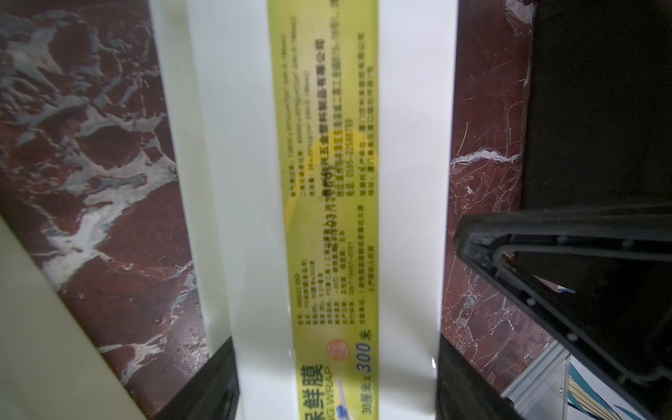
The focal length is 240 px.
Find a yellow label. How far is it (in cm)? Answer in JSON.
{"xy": [328, 182], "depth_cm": 7.0}
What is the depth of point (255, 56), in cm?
6.3
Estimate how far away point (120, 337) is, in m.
0.146
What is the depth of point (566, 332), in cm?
8.9
